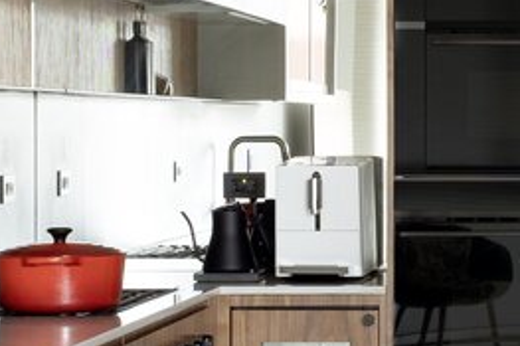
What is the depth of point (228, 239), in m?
5.371
